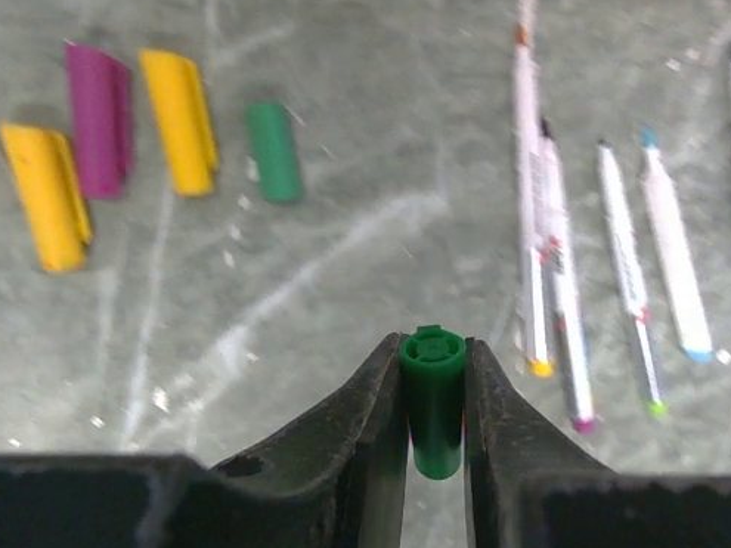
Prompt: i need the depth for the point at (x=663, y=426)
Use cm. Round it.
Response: 29 cm

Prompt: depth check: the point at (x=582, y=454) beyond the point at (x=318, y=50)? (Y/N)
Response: N

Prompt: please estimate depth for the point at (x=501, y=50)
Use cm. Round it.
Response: 23 cm

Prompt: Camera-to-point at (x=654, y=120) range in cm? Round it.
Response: 25 cm

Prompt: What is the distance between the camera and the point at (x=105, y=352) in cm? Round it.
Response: 22 cm

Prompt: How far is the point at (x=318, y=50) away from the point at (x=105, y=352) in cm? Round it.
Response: 12 cm

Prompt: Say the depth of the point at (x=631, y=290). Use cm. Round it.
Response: 26 cm

